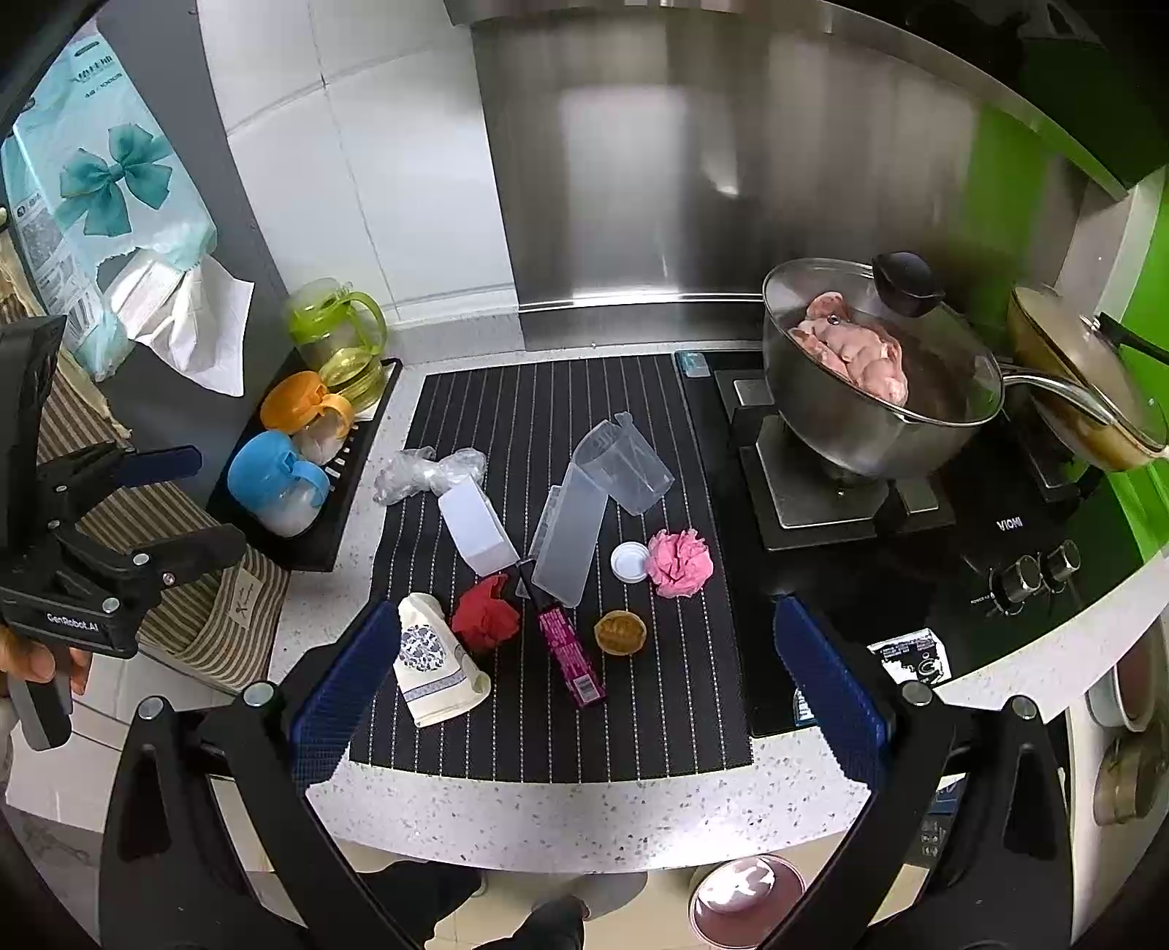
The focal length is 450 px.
If you trim the photo inward from its left edge, which gets cut off first, the pink paper wad near (680, 563) or the printed paper pouch?
the printed paper pouch
If the brown cap near (619, 633) tows the printed paper pouch behind it, which way is the pair heading in the image, right or left?
right
Which edge should a side-to-side scan start from, left or right, if the pink paper wad near (680, 563) is meant to come after the red paper wad near (486, 614)?
left
